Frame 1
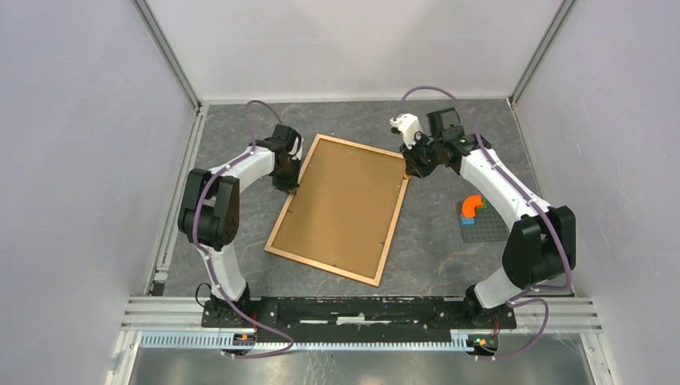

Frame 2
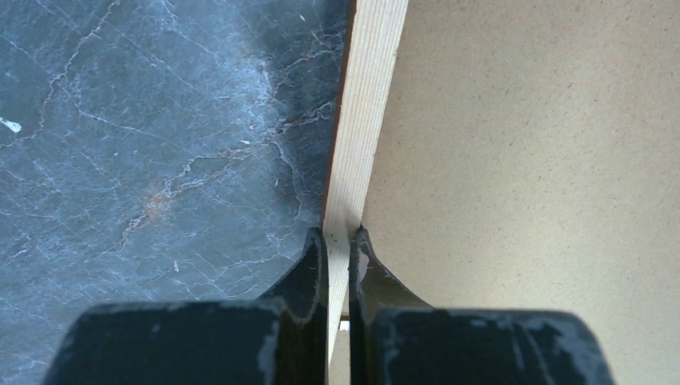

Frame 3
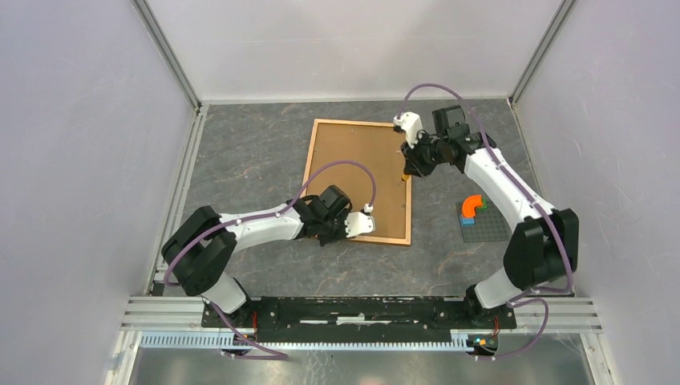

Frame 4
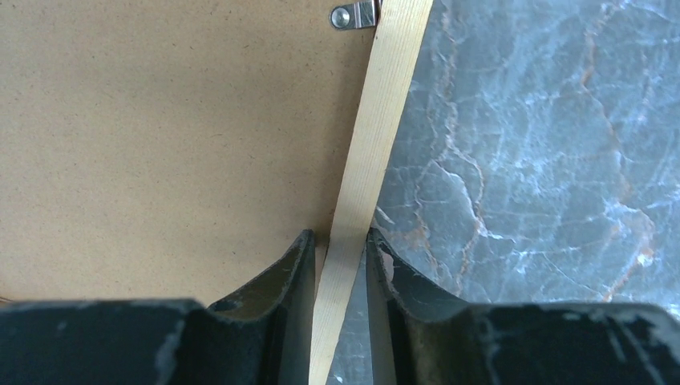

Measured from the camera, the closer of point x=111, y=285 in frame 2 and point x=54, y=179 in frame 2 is point x=54, y=179 in frame 2.
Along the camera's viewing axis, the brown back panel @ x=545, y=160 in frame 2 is fifteen centimetres out.
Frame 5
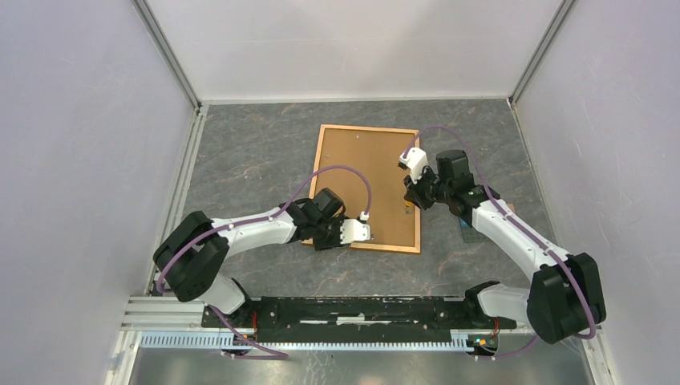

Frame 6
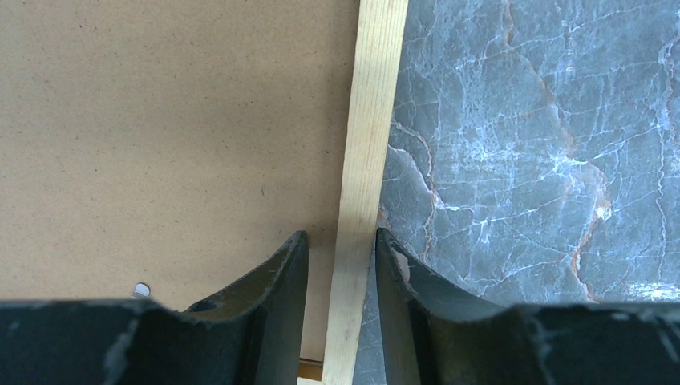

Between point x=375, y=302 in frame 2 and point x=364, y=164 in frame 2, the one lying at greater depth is point x=364, y=164 in frame 2.
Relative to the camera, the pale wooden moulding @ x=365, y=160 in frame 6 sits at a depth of thirteen centimetres.
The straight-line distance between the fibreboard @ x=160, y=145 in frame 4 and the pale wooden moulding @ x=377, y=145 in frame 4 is nine centimetres.
